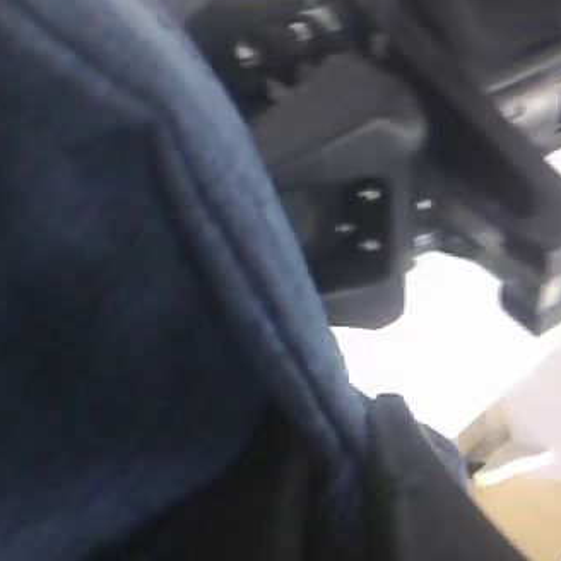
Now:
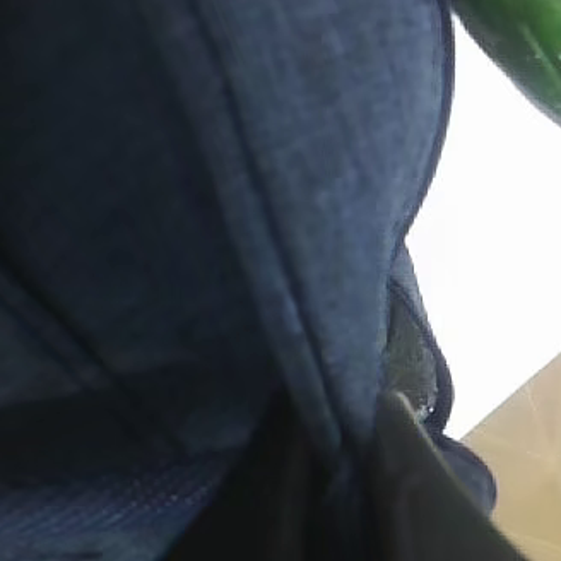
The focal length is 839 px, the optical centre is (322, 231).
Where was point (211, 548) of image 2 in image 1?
on the gripper
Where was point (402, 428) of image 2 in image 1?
on the gripper
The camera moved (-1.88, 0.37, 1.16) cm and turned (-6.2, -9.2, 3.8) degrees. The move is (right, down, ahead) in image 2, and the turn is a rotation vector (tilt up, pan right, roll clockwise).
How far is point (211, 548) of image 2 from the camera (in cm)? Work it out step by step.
In image 1: it moves with the camera, so can't triangulate
Depth ≈ 7.9 cm
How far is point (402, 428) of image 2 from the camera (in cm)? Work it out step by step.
In image 1: it moves with the camera, so can't triangulate
Depth ≈ 10.1 cm
